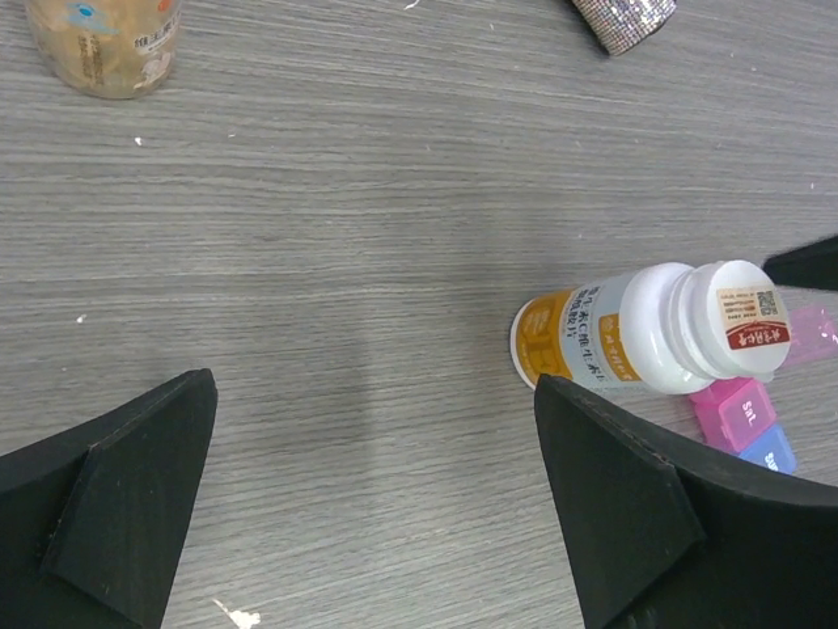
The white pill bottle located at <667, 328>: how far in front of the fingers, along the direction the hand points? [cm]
3.9 cm.
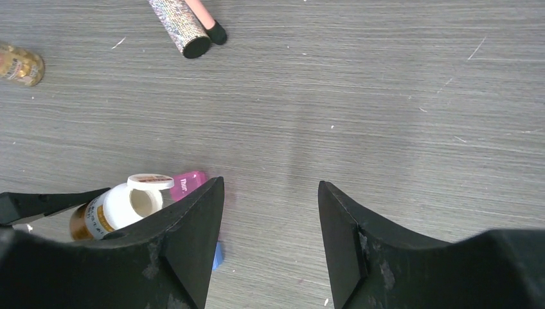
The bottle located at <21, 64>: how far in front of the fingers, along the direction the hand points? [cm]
24.9 cm.
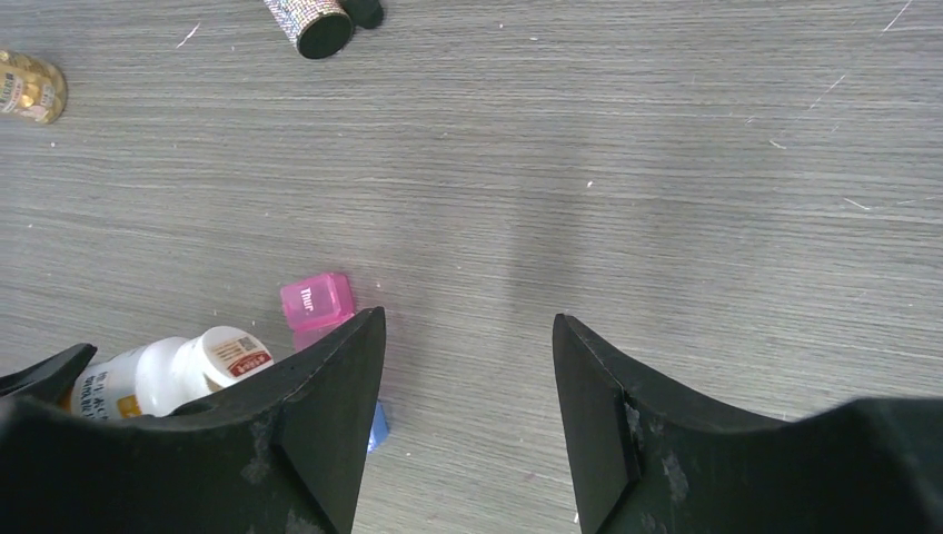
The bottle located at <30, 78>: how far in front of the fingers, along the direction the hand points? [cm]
25.8 cm.
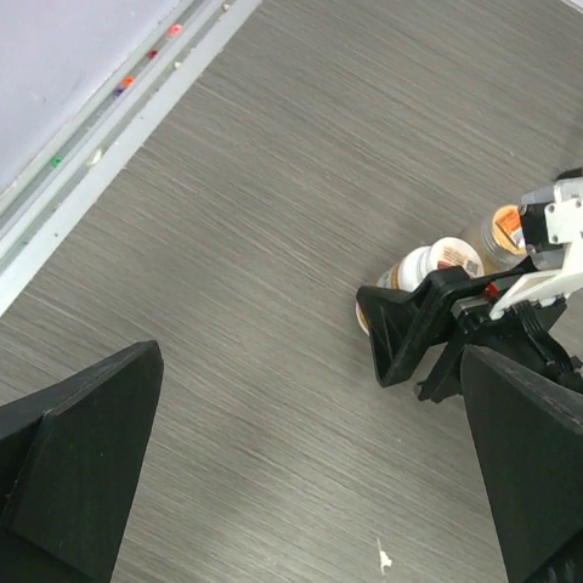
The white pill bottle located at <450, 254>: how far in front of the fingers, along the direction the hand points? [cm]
14.9 cm.
